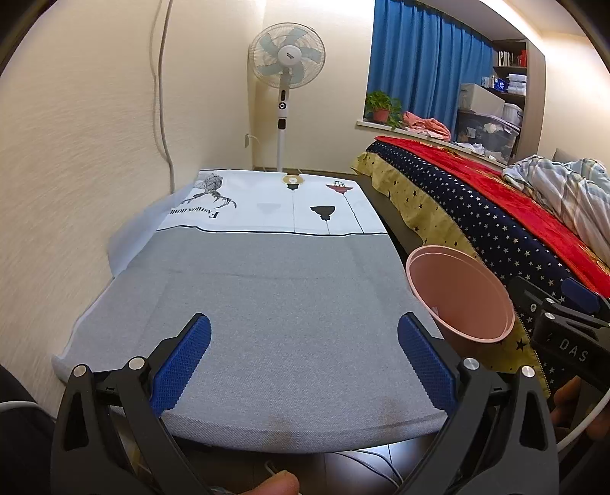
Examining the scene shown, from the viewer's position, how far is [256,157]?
1.626m

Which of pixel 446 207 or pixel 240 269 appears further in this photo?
pixel 446 207

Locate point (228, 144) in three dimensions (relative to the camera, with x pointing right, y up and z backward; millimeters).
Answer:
(-343, 469, -946)

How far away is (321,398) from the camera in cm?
19.2

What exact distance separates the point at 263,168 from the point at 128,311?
62.52 inches

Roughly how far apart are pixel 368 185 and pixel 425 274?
85.0 cm

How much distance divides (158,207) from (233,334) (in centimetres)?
34.1

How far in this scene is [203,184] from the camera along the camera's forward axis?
0.614 metres

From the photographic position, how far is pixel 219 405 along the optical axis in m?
0.172

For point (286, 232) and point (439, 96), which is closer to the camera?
point (286, 232)

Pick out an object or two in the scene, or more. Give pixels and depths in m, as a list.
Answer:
- table [267,305]: 0.291 m

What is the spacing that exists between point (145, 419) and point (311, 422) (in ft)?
0.584

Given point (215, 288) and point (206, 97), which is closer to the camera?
point (215, 288)

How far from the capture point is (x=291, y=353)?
0.234 m

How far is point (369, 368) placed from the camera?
0.724 ft

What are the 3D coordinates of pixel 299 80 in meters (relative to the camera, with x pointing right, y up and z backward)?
(-0.034, 1.004, -1.138)

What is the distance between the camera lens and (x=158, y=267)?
0.321m

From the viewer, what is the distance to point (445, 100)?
1864 millimetres
